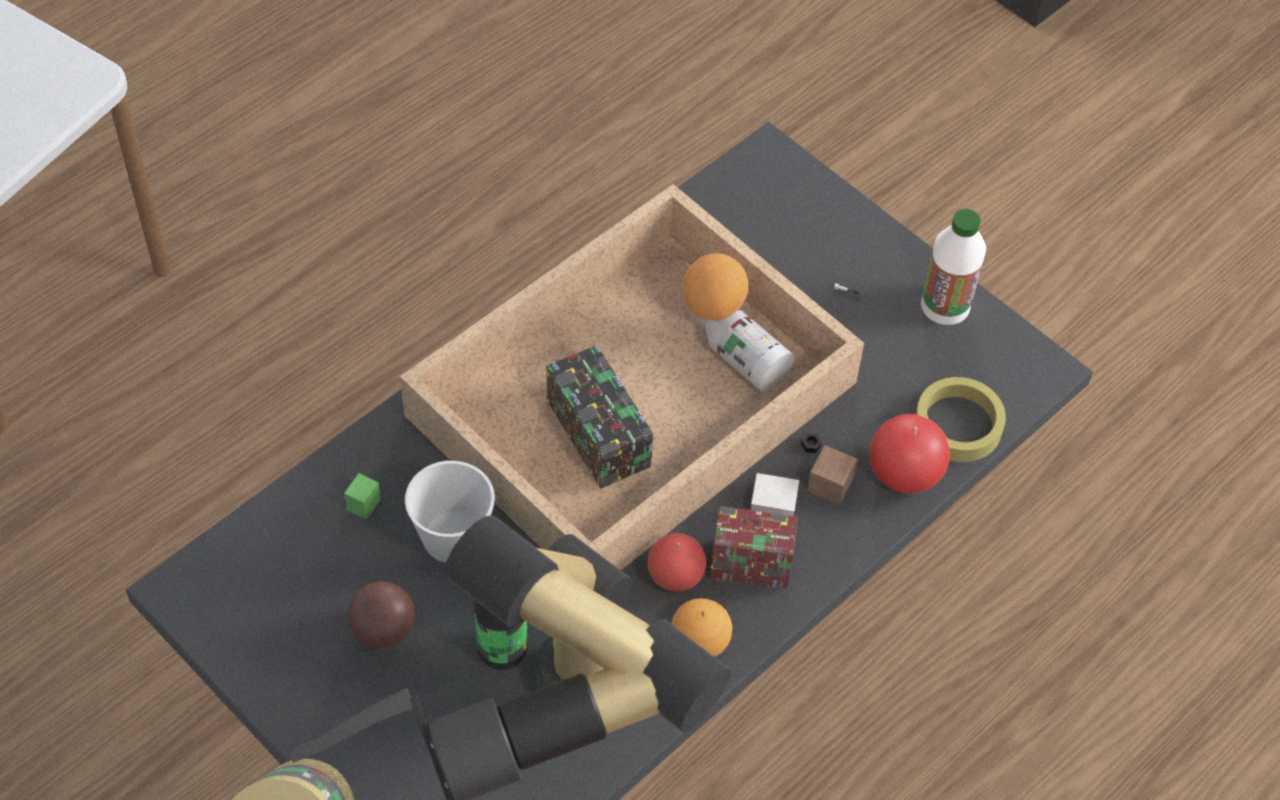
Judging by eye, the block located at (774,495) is 2.19 m from the camera.
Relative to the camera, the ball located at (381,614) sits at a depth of 2.05 m.
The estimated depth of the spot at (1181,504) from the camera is 3.25 m.
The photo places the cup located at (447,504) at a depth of 2.18 m.
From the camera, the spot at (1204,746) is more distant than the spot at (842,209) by 0.57 m.
